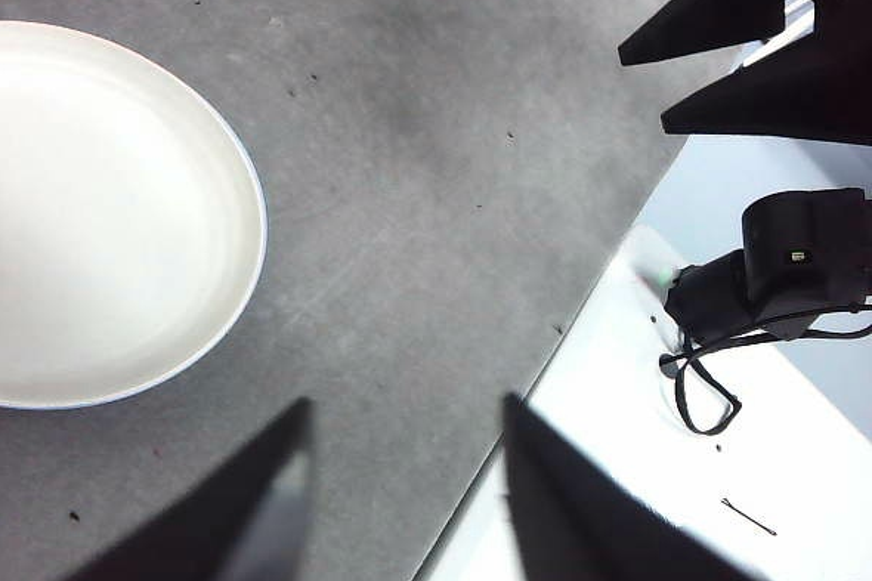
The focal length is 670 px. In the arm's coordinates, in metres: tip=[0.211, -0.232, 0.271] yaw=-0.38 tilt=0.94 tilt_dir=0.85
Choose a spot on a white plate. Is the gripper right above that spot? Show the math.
White plate: pixel (98, 223)
Where the gripper would land: (199, 549)
Offset right in the picture ≈ -0.075 m
Offset up in the picture ≈ 0.148 m
Picture right, in the arm's axes = (cos(yaw), sin(yaw)) = (cos(-0.38), sin(-0.38)) = (0.929, -0.371)
Picture up, in the arm's axes = (-sin(yaw), cos(yaw)) = (0.371, 0.929)
Move = offset right * picture right + offset up * picture up = -0.075 * (0.929, -0.371) + 0.148 * (0.371, 0.929) = (-0.015, 0.165) m
Goal = tip + move = (0.211, -0.232) + (-0.015, 0.165) = (0.196, -0.067) m
Distance to move = sqrt((-0.015)^2 + 0.165^2) = 0.166 m
Lined up (within 0.02 m)? 0.166 >= 0.02, so no
